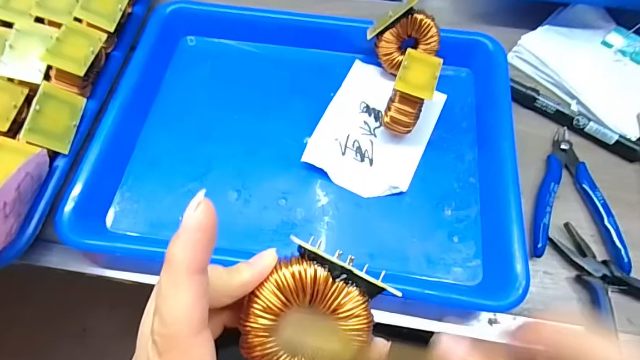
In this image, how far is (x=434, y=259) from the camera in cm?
26.7

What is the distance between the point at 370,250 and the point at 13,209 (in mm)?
248

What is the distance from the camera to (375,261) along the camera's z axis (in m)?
0.267

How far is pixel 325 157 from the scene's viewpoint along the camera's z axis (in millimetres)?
298

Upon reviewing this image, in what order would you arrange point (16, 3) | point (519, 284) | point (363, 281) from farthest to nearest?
point (16, 3) → point (519, 284) → point (363, 281)

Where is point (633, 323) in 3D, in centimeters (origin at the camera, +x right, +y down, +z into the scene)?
(22.2, 10.2, 24.9)

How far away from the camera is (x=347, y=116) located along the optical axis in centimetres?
32.1

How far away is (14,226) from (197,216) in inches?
8.80

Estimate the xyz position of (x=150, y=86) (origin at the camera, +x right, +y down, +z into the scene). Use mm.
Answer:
(-156, -86, 321)

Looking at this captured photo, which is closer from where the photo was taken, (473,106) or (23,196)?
(23,196)

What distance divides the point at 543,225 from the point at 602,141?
0.341 ft

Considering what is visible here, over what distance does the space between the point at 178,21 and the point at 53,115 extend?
5.74 inches

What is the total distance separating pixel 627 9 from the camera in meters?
0.348

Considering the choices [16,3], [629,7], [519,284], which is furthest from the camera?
[629,7]

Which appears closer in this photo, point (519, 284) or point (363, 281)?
point (363, 281)

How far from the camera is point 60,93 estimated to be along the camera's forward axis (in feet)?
0.892

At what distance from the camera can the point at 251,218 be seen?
278 millimetres

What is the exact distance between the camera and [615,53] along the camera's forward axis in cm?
34.8

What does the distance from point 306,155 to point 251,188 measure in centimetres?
5.4

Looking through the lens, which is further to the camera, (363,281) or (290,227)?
(290,227)

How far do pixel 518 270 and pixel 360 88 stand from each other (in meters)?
0.202

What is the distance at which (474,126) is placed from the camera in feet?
1.042

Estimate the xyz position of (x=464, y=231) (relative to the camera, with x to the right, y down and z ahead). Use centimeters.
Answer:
(11.3, 4.1, 27.6)
